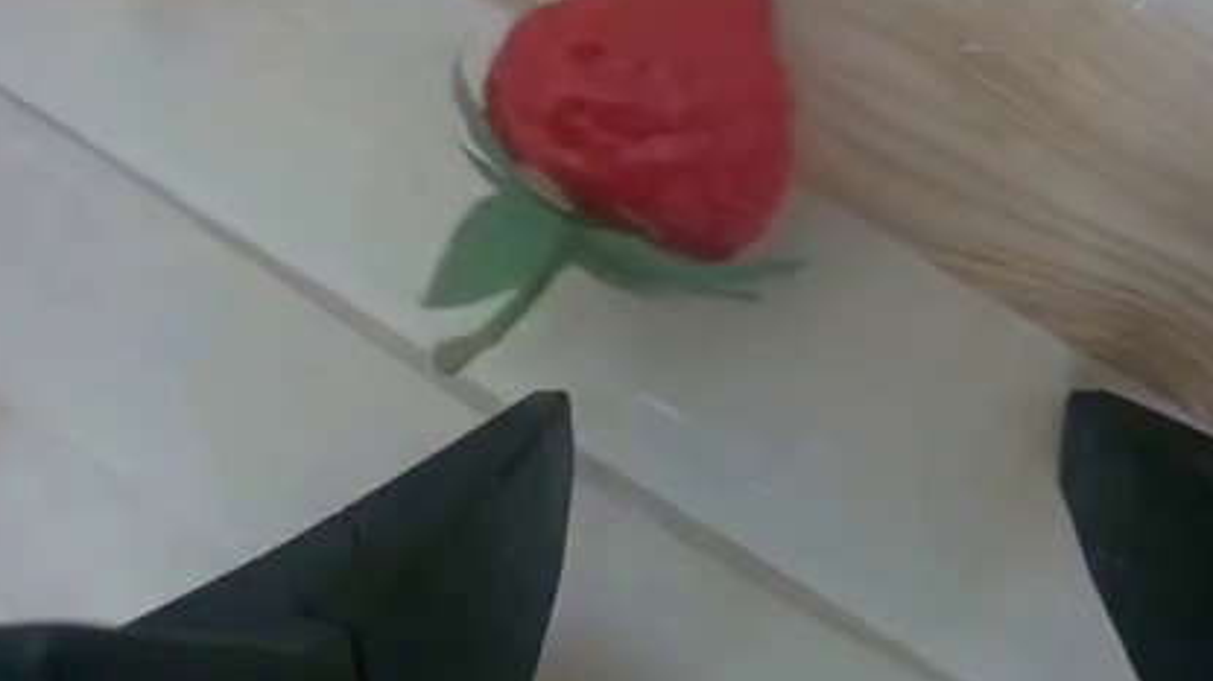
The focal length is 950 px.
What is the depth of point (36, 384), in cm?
13.5
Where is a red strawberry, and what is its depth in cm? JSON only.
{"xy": [638, 94], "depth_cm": 9.7}
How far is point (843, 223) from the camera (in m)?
0.110
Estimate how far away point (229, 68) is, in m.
0.120
